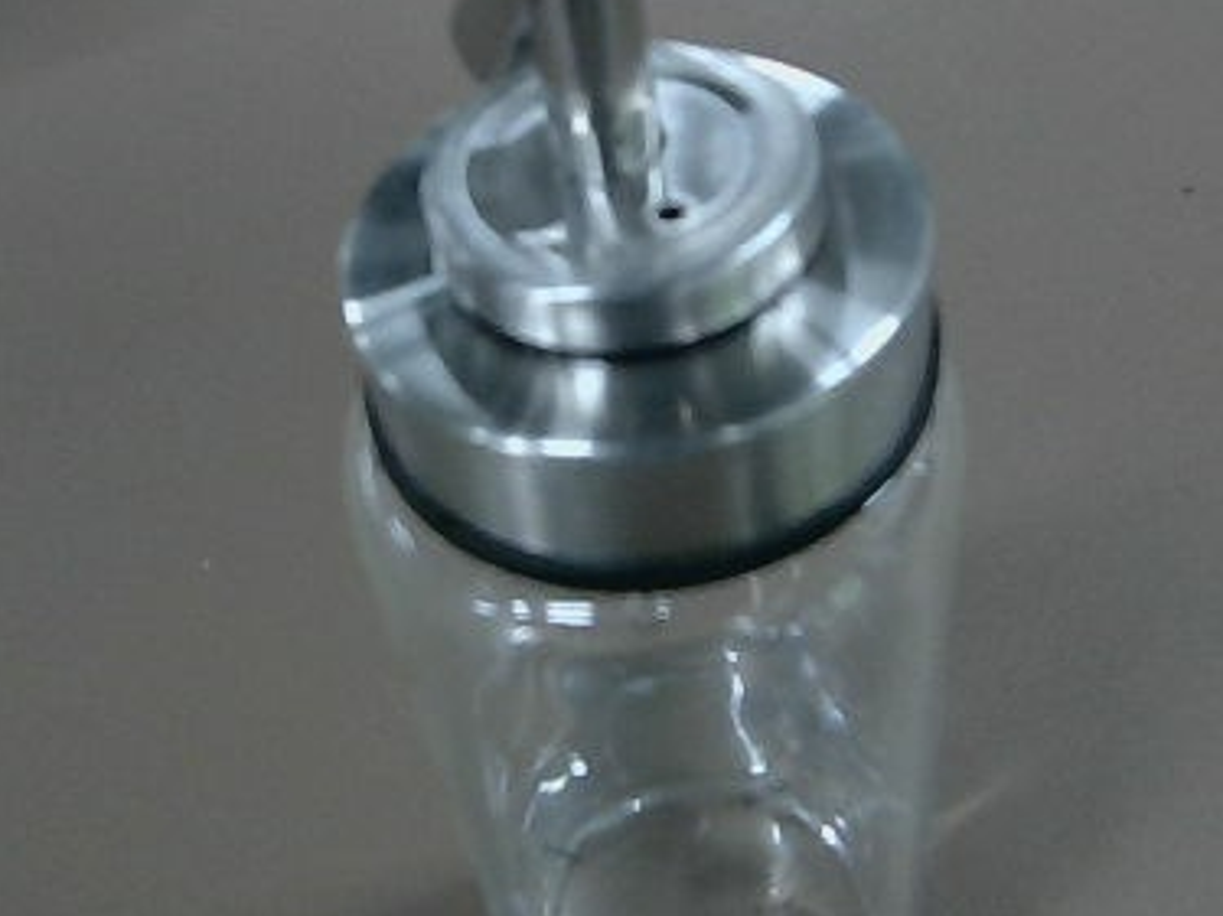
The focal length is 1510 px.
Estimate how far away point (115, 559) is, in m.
0.316
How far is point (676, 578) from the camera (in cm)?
12.2
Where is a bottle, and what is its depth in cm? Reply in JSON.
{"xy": [653, 458], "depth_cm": 11.6}
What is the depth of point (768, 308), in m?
0.119
